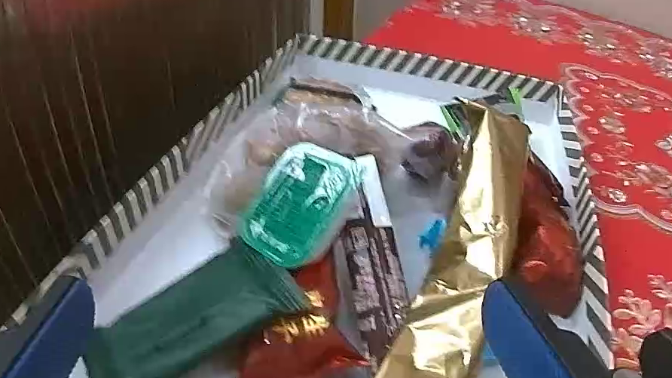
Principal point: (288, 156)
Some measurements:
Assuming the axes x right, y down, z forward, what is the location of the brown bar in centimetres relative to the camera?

(3.5, 5.2, 17.9)

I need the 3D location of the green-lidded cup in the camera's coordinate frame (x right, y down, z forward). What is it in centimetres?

(0.6, 2.3, 19.5)

